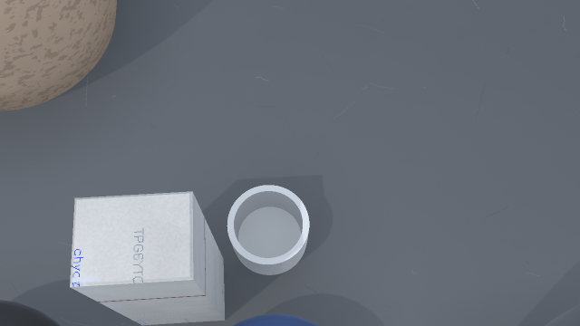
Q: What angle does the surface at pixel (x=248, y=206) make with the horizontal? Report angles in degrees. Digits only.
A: 89
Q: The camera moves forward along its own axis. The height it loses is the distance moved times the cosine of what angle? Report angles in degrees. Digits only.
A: 20
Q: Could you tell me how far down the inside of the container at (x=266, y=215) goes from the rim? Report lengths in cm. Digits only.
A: 2.2
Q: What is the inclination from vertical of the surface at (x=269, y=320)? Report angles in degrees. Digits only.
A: 23
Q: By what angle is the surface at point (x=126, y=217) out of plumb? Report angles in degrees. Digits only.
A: 90
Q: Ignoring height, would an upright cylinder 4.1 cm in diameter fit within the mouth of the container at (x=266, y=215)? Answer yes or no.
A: No.
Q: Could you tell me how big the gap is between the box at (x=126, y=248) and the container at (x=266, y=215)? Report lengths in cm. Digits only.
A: 0.5
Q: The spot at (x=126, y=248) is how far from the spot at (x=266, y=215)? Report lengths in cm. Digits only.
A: 10.6
